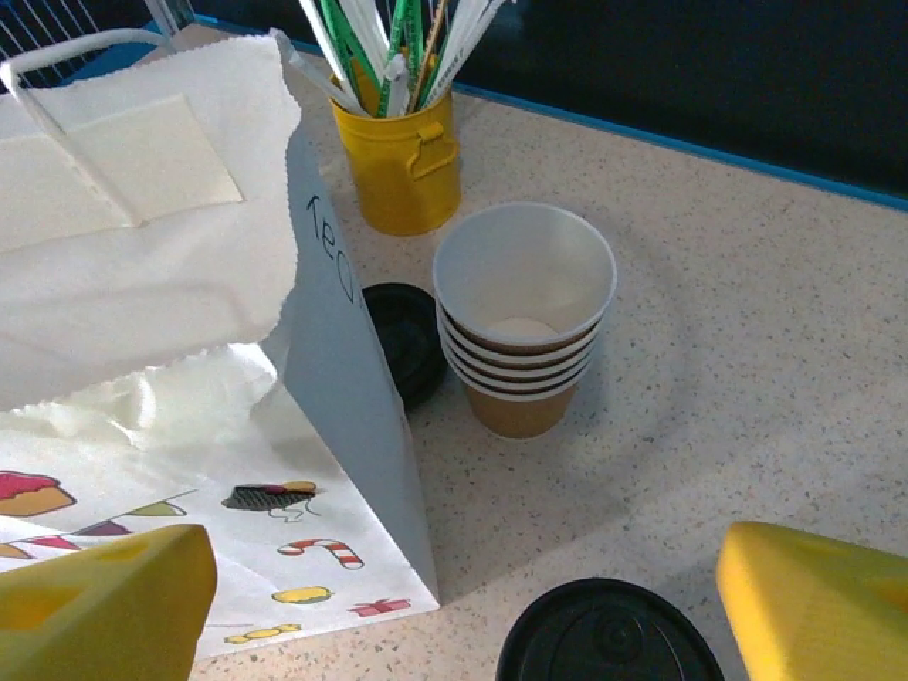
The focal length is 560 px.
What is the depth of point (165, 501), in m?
0.138
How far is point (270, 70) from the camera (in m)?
0.157
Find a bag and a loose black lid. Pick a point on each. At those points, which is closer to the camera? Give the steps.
Bag: at (142, 214), depth ≈ 19.5 cm
Loose black lid: at (405, 341), depth ≈ 38.6 cm
Depths: 19.5 < 38.6
Closer: bag
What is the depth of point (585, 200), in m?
0.485
